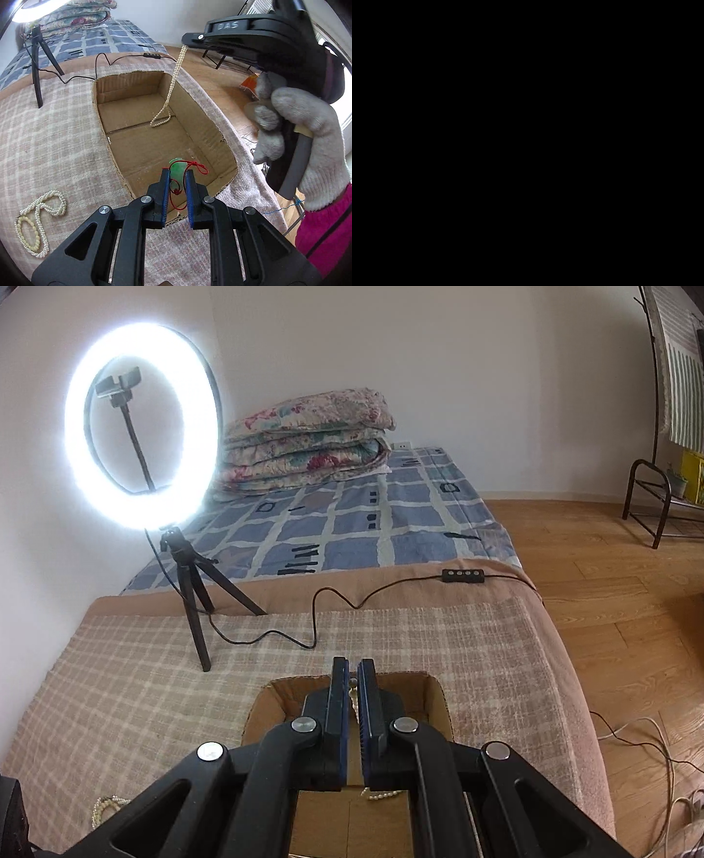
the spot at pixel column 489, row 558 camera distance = 51.8 cm
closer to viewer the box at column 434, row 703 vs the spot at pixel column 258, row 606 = the box at column 434, row 703
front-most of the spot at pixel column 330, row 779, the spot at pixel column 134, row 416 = the spot at pixel column 330, row 779
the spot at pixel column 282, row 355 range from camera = 117.2 cm
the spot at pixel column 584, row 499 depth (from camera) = 136.6 cm
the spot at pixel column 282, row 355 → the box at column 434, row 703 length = 156.5 cm
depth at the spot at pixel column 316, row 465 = 102.0 cm
